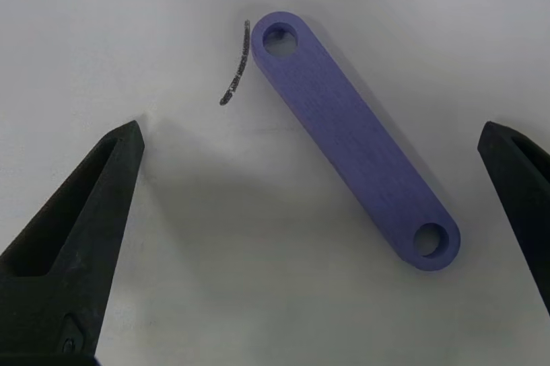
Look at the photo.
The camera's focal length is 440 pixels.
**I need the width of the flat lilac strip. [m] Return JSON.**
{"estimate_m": 0.018}

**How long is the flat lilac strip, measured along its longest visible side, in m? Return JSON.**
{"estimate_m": 0.088}

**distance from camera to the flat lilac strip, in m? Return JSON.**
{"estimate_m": 0.122}

